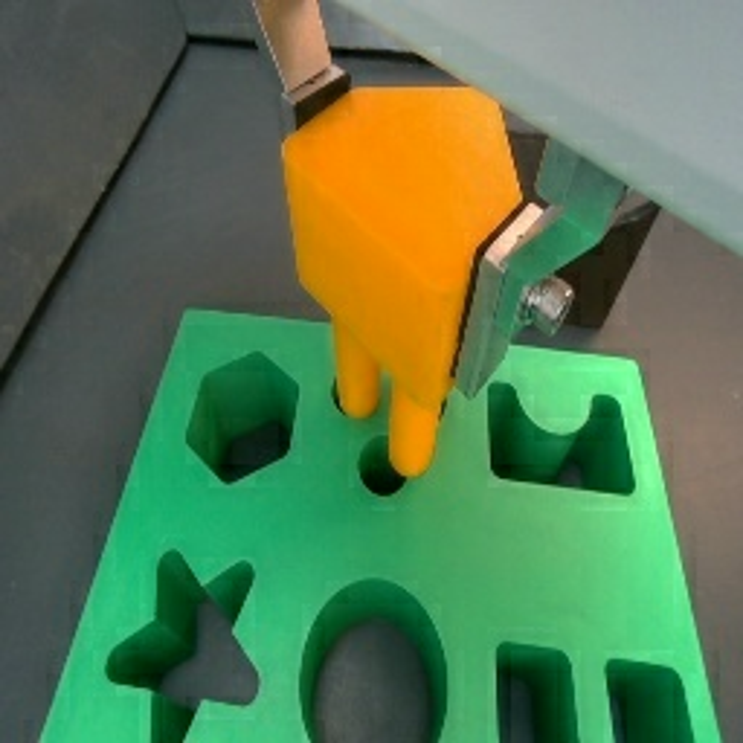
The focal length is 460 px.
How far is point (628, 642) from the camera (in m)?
0.167
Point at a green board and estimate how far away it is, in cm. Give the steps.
Pixel: (538, 547)
Edge pixels: (114, 528), (671, 528)
Size in pixels = 671 - 114 = 557 px
Actual size ≈ 23.0 cm
Depth = focal length × actual size / size in pixels = 460 × 23.0 / 557 = 19.0 cm
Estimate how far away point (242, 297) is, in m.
0.308
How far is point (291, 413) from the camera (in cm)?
24.2
